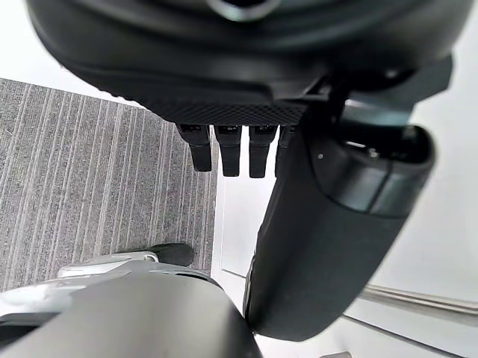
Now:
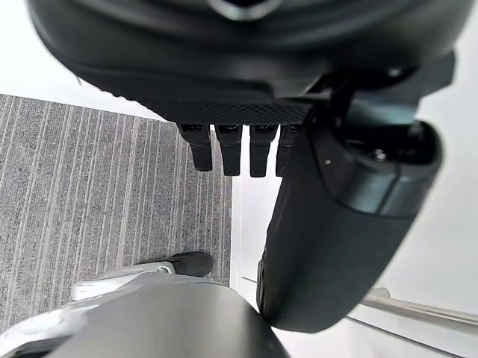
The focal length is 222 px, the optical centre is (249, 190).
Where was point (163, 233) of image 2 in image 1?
[143, 224]
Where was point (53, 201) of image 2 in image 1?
[29, 186]
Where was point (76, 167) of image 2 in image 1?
[55, 152]
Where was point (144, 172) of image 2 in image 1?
[126, 161]
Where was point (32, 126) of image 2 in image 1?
[10, 108]
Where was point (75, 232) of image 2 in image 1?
[52, 219]
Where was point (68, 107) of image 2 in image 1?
[49, 90]
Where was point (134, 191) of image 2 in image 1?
[115, 179]
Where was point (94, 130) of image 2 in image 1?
[75, 115]
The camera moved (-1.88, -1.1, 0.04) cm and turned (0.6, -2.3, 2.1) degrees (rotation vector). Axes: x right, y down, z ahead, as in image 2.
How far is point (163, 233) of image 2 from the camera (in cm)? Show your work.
In image 1: (143, 224)
Lens distortion: small
Corrected for the turn = (143, 224) rotated by (-0.6, 2.3, -2.1) degrees = (155, 229)
Disparity in x = 155 - 163 = -8 px, too small to triangulate
Depth by eye ≈ 57.8 cm
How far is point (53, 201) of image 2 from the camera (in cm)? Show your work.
In image 1: (29, 186)
Lens distortion: small
Corrected for the turn = (29, 186) rotated by (-0.6, 2.3, -2.1) degrees = (46, 196)
Disparity in x = 46 - 53 = -7 px, too small to triangulate
Depth by eye ≈ 52.0 cm
